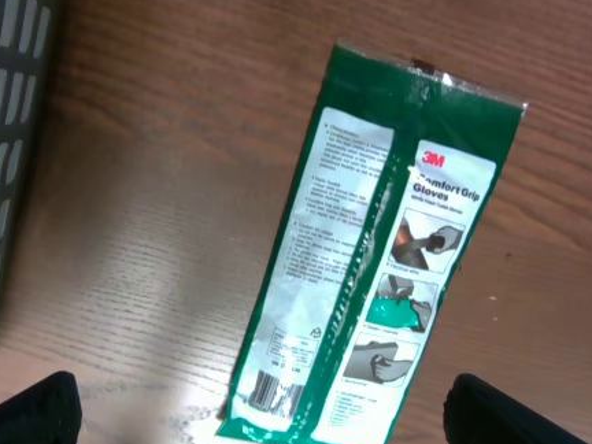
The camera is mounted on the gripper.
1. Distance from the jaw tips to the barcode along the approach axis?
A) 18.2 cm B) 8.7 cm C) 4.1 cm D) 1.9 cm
A
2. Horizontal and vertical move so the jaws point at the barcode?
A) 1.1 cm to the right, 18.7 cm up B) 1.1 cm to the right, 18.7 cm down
B
